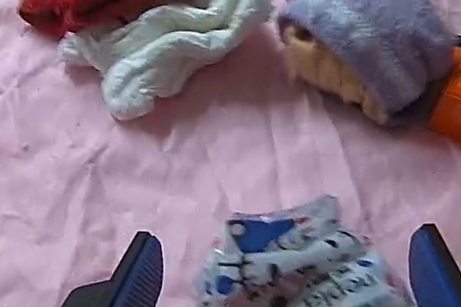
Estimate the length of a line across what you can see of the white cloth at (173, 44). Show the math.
Actual span ≈ 6.4 cm
Opposite edges: (101, 78), (270, 0)
Apparent span = √((270 - 101)² + (78 - 0)²) = 186 px
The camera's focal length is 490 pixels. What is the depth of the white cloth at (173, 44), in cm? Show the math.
Distance from the camera = focal length × actual span / apparent span = 490 × 6.4 / 186 = 16.9 cm
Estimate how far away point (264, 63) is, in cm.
18.6
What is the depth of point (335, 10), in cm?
15.6
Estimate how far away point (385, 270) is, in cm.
12.1
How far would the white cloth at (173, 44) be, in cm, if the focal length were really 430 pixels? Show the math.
Distance from the camera = focal length × actual span / apparent span = 430 × 6.4 / 186 = 14.8 cm
